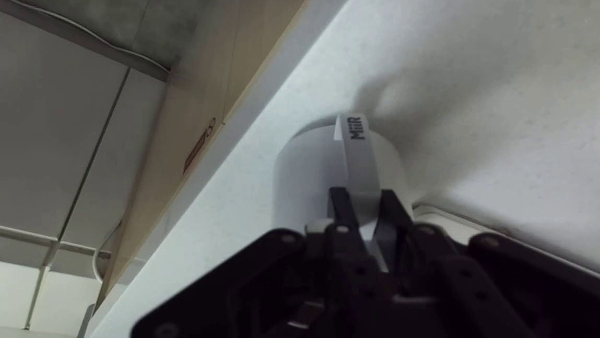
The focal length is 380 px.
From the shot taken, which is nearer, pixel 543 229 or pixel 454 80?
pixel 454 80

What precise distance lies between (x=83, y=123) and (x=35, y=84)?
0.144m

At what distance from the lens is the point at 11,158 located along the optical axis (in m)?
0.808

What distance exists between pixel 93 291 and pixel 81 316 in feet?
0.600

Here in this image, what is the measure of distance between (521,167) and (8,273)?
34.96 inches

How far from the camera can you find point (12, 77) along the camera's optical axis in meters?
0.911

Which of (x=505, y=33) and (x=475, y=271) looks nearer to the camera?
(x=475, y=271)

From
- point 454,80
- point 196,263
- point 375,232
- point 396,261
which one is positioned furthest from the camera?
point 196,263

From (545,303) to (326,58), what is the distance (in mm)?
152

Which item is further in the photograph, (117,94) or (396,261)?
(117,94)

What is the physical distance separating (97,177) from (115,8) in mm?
531

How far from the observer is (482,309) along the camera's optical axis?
3.32 inches

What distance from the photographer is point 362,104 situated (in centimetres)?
23.5

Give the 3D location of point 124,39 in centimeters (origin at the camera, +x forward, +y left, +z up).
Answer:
(118.6, 54.4, 40.2)

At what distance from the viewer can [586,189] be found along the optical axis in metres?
0.308

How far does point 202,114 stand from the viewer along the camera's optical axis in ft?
1.584

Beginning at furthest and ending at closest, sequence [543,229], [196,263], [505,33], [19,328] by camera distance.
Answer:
[19,328]
[196,263]
[543,229]
[505,33]

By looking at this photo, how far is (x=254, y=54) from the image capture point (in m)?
0.356

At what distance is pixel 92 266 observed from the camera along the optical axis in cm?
79.0

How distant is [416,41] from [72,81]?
1.053 metres

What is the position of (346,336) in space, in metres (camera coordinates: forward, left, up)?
(0.079, -0.010, -0.035)

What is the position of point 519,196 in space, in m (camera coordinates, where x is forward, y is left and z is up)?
(0.314, -0.178, -0.023)

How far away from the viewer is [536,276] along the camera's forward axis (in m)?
0.106
